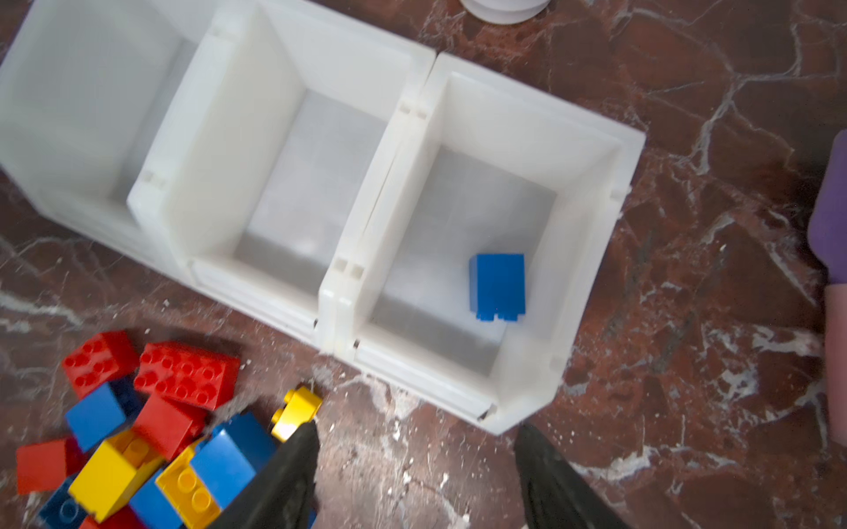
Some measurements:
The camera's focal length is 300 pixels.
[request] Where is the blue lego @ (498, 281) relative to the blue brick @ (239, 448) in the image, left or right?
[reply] right
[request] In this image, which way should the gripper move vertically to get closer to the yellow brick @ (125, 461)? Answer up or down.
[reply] down
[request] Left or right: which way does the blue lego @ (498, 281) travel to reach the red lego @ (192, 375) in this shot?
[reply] left
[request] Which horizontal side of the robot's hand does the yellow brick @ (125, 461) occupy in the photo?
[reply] left
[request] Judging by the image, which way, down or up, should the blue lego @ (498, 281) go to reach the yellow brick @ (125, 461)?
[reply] down
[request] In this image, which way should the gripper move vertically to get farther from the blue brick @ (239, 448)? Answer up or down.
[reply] up
